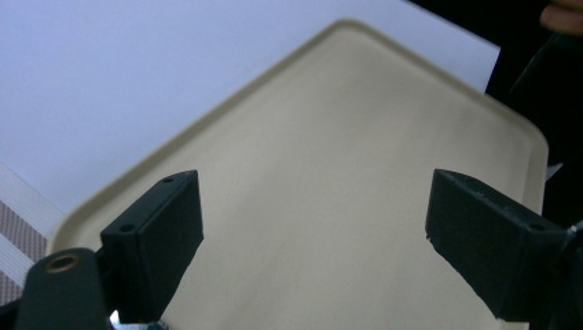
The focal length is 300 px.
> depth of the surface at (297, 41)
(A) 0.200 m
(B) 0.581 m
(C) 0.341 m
C
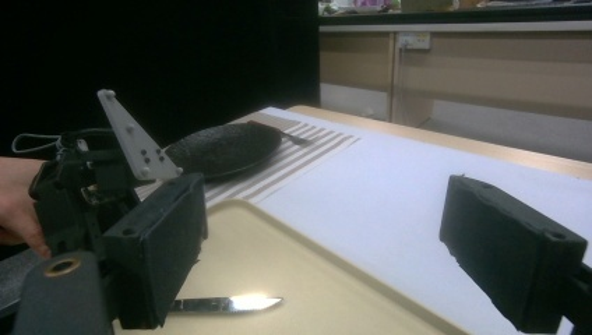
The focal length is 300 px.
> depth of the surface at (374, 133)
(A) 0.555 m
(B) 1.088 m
A
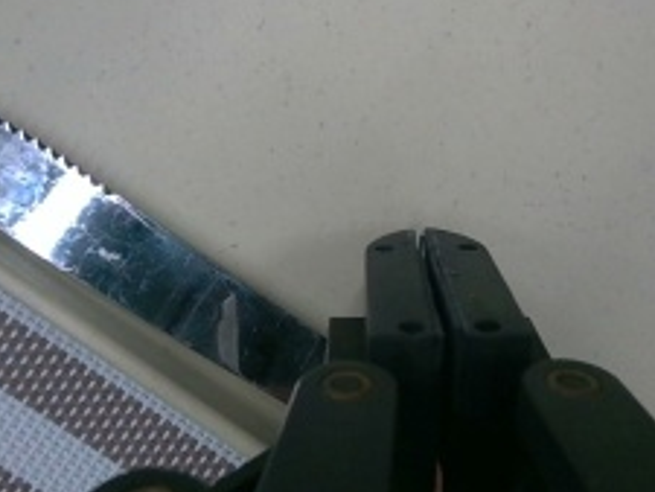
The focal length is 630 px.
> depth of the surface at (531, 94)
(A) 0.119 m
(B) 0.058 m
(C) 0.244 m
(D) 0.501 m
A
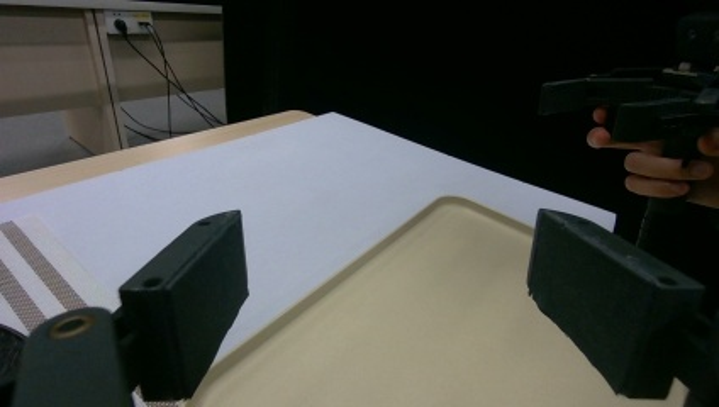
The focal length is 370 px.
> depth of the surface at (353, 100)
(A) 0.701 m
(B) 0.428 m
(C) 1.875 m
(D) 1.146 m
D
